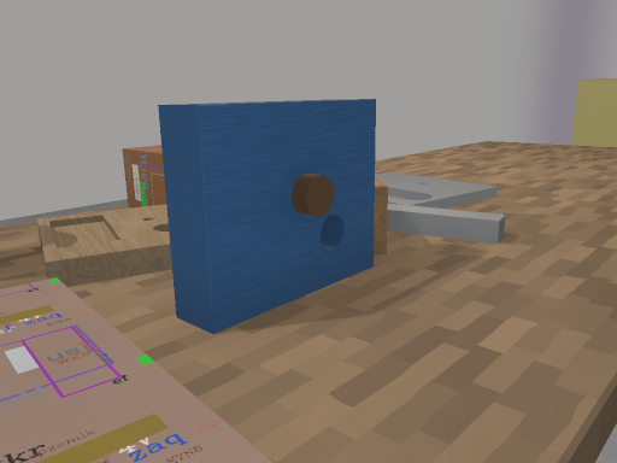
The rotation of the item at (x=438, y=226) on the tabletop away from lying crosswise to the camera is 31°.
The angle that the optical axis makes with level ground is 15°.
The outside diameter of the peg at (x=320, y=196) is 24 millimetres.
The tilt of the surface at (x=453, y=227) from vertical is 0°.
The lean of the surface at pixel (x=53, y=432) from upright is 90°.
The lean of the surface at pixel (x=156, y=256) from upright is 0°.
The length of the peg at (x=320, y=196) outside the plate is 11 millimetres.
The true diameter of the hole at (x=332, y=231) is 23 millimetres.
